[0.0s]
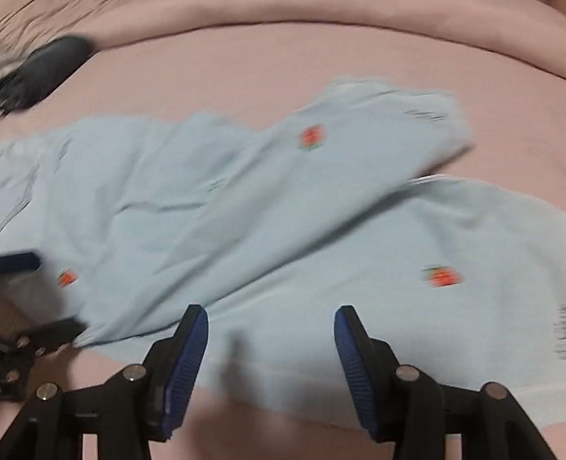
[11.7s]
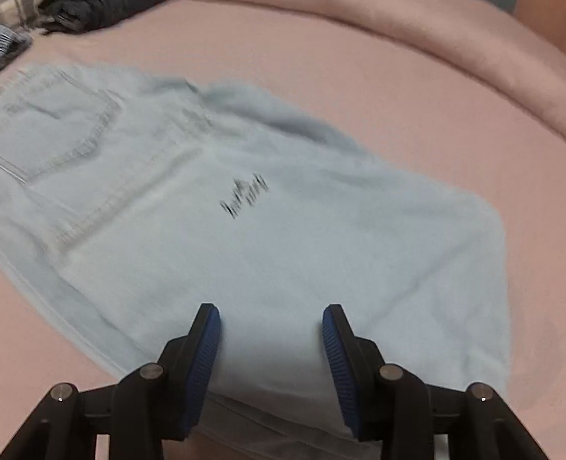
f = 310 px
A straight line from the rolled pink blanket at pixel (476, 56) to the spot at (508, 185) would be 28.1 centimeters long.
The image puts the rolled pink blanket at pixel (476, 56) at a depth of 37.5 centimeters.
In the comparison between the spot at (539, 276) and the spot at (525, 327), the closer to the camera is the spot at (525, 327).
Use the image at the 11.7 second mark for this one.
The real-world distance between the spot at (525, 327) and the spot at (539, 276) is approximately 5.6 centimeters.
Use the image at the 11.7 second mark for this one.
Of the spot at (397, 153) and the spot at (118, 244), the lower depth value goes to the spot at (118, 244).
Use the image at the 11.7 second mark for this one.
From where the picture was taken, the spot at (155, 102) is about 22.2 centimeters away.
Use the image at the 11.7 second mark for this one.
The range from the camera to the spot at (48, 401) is 5.7 centimeters.
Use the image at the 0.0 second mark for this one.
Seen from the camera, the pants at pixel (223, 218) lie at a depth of 22.2 centimeters.
